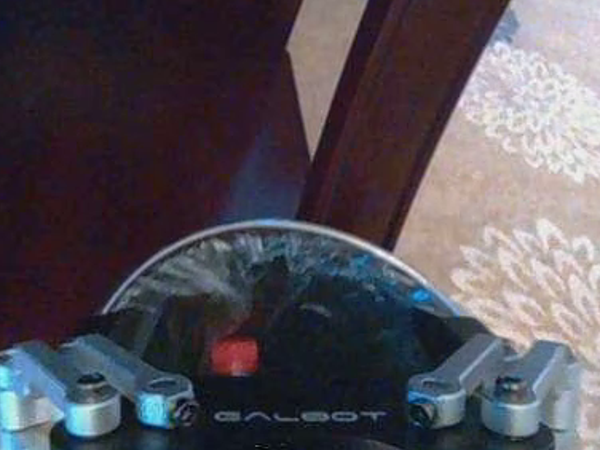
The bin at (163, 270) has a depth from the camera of 326 millimetres.
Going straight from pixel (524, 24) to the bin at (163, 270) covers 1121 millimetres.
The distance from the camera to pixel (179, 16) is 715 millimetres.
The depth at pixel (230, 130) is 688 millimetres.
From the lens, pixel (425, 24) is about 358 millimetres away.
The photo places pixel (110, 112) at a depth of 644 millimetres.
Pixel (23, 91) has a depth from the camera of 622 millimetres.
